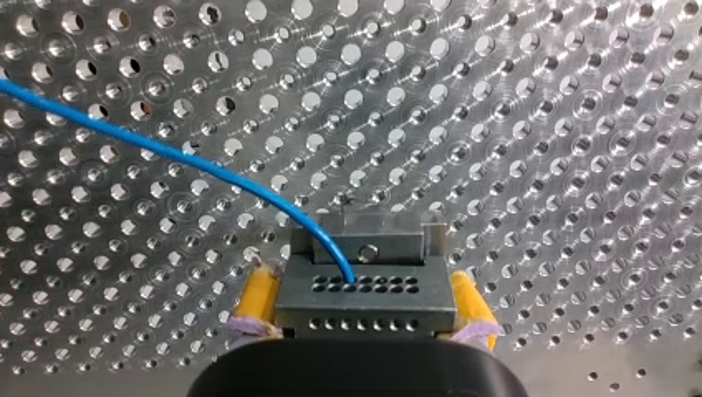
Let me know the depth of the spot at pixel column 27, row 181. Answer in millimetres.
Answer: 250 mm.
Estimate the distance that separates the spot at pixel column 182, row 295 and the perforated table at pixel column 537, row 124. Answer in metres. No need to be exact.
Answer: 0.21 m.
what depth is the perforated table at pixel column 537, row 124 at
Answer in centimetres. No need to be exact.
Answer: 24 cm.
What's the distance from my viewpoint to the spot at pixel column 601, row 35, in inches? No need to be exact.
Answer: 9 in.
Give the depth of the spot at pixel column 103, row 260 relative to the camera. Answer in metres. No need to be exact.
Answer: 0.27 m.
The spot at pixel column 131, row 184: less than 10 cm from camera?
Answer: No.
